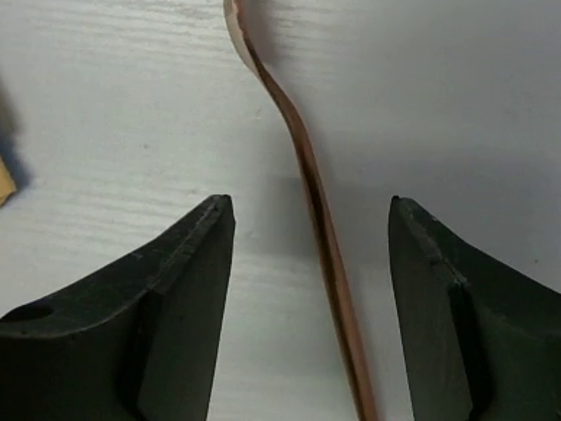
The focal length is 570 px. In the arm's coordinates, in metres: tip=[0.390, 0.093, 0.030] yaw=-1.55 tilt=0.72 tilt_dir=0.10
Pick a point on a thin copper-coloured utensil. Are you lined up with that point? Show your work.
Thin copper-coloured utensil: pixel (302, 142)
Where the gripper would land if it went straight down: (315, 186)
Offset right in the picture ≈ -0.004 m
Offset up in the picture ≈ 0.013 m
Picture right, in the arm's axes = (cos(yaw), sin(yaw)) = (cos(-1.55), sin(-1.55)) = (0.021, -1.000)
Picture up, in the arm's axes = (-sin(yaw), cos(yaw)) = (1.000, 0.021)
Move = offset right · picture right + offset up · picture up = -0.004 · (0.021, -1.000) + 0.013 · (1.000, 0.021) = (0.013, 0.004) m
Target = tip + move = (0.390, 0.093) + (0.013, 0.004) = (0.403, 0.097) m
Length of the move = √(0.013² + 0.004²) = 0.014 m
Lined up (within 0.02 m)? 0.014 < 0.02, so yes
